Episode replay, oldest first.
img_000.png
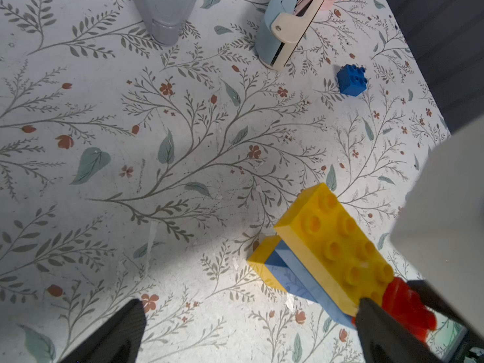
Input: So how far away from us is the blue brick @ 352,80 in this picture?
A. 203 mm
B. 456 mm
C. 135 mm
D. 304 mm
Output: D
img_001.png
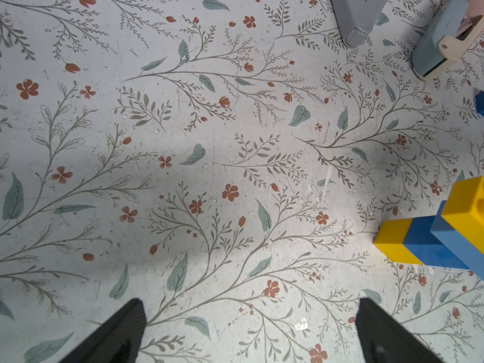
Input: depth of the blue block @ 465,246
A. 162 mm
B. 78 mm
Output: A
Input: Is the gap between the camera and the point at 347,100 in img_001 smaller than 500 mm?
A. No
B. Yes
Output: B
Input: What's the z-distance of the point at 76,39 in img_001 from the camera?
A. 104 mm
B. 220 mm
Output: B
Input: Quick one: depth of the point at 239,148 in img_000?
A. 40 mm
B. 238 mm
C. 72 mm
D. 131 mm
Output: B
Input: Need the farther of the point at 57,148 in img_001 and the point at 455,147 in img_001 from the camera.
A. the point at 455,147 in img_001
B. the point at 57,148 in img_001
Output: A
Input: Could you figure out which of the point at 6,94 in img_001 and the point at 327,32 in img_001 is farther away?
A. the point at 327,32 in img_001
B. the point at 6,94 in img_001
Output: A
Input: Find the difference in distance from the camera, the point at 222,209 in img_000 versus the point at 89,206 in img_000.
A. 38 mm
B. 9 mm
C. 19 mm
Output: A
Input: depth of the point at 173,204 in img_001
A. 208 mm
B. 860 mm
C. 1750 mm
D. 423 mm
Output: A
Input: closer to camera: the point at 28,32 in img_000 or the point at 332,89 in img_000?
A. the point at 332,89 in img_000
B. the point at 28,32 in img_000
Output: B
